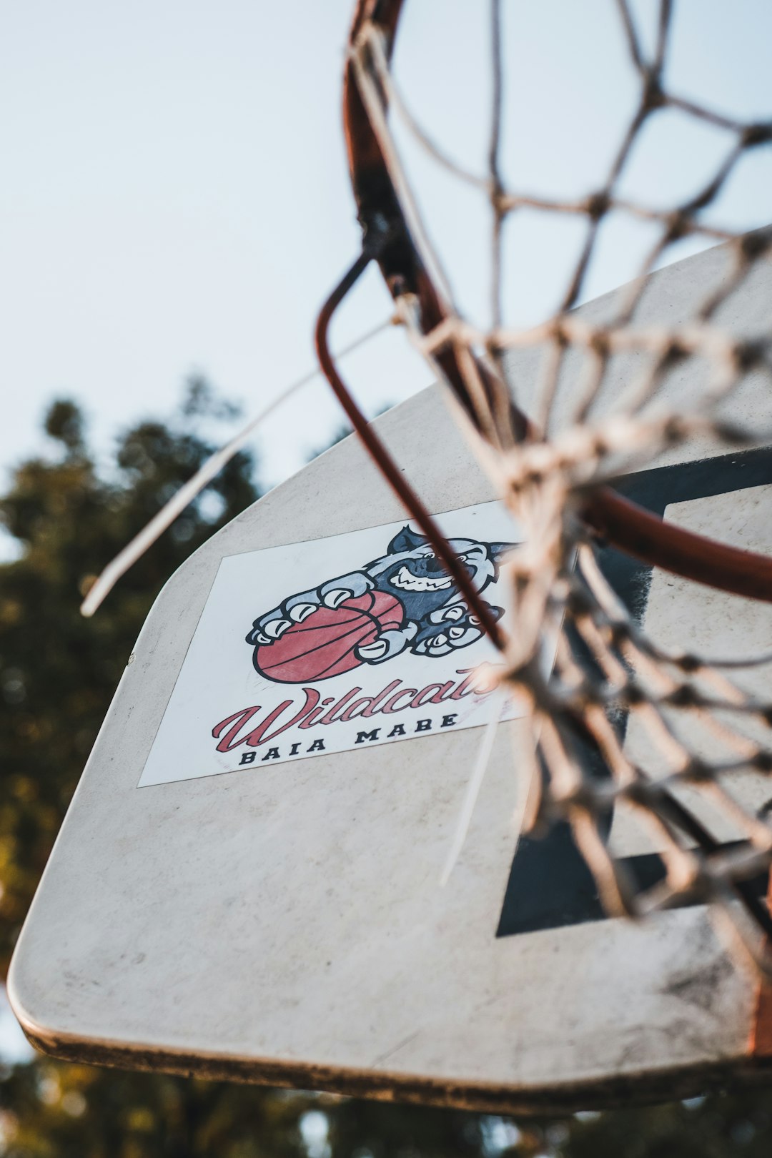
How long would the white sticker located at (337,649) be if I held it up to a ruler? A rough figure will do.
0.4 meters
what is distance of the white sticker located at (337,649) to the camera
A rough figure will do.
1.5 meters
